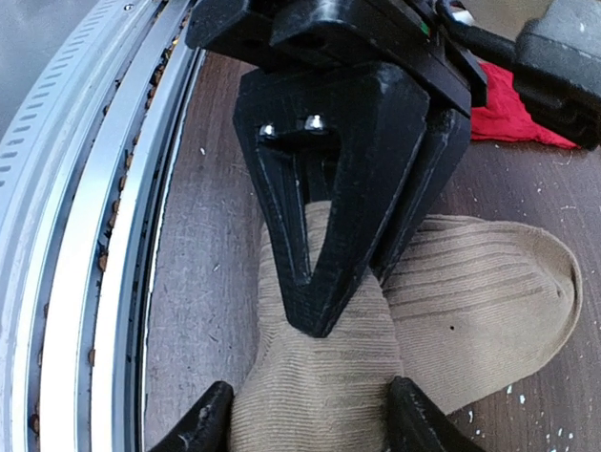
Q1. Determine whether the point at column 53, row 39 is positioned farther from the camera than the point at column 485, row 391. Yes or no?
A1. Yes

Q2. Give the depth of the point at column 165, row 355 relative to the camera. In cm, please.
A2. 11.3

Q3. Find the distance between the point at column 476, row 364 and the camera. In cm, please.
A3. 11.5

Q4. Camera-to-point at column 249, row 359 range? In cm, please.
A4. 11.6

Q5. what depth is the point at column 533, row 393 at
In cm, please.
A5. 11.2

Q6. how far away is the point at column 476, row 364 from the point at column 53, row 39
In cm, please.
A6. 39.8

